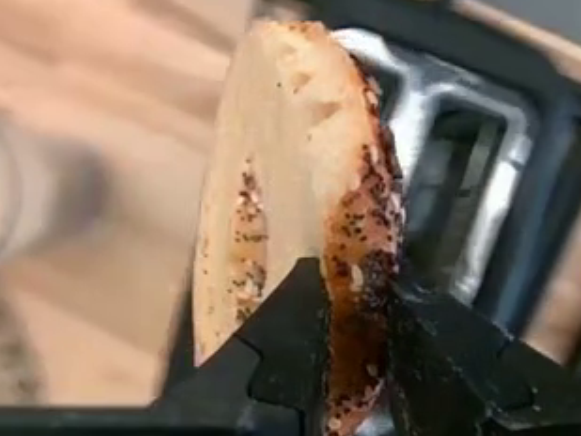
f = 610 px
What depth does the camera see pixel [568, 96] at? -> 0.246 metres
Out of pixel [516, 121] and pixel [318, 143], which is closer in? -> pixel [318, 143]
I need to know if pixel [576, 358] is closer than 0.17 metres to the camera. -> no
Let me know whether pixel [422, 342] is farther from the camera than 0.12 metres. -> no
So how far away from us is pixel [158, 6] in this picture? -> 0.393 metres
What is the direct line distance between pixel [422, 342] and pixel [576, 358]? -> 0.377 metres
